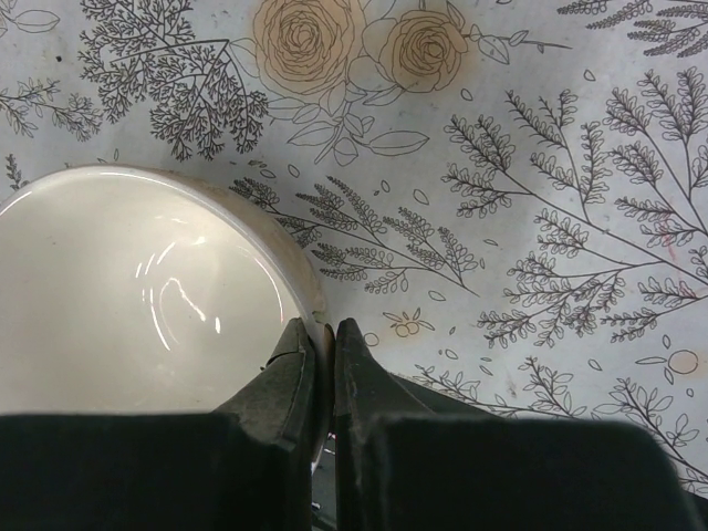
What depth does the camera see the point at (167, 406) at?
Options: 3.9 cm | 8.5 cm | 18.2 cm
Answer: 18.2 cm
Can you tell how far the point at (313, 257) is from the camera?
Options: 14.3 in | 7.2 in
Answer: 7.2 in
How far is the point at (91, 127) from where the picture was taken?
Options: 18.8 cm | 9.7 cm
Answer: 18.8 cm
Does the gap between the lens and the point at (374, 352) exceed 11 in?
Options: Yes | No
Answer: No
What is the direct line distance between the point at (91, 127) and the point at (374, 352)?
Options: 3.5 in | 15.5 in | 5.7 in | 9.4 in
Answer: 5.7 in
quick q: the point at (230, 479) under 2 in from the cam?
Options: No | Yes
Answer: Yes
